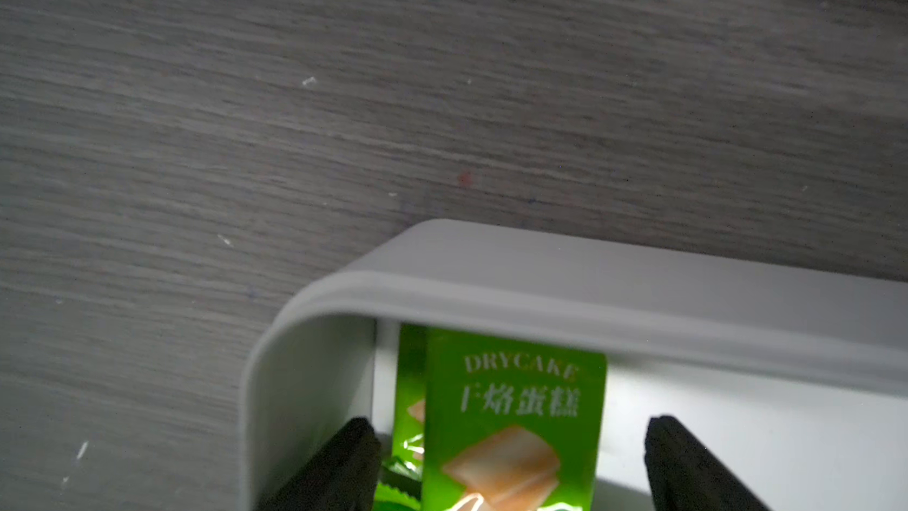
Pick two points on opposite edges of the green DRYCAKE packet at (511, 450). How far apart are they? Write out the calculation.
True span ≈ 4.4 cm
Edge pixels: (426, 444), (596, 456)
Span in pixels = √((596 − 426)² + (456 − 444)²) = 170 px
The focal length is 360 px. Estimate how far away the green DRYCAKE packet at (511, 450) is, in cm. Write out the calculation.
Distance = focal length × true span / span in pixels = 360 × 4.4 / 170 = 9.3 cm
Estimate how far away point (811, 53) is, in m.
0.097
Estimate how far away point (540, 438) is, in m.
0.091
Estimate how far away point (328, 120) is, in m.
0.107
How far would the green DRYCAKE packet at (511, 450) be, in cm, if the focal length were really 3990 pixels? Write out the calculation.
Distance = focal length × true span / span in pixels = 3990 × 4.4 / 170 = 103.3 cm
